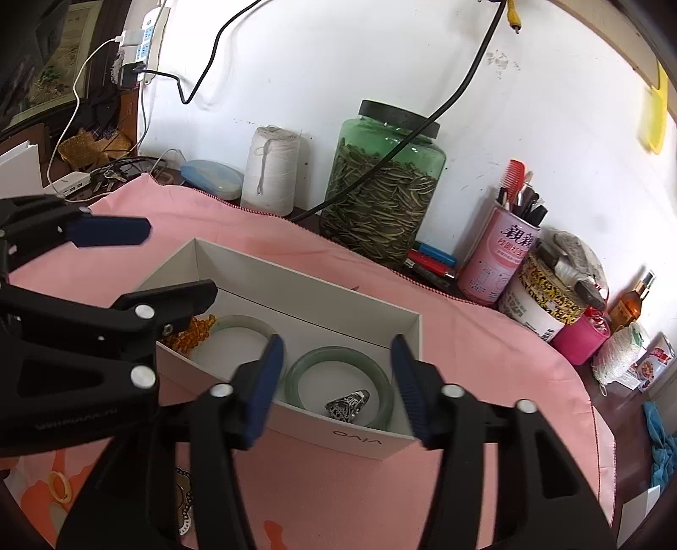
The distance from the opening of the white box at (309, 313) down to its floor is 0.04 m.
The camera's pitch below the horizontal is 38°.
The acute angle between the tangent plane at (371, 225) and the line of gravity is 2°.
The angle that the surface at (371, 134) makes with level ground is 82°.
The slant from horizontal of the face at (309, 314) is 86°.
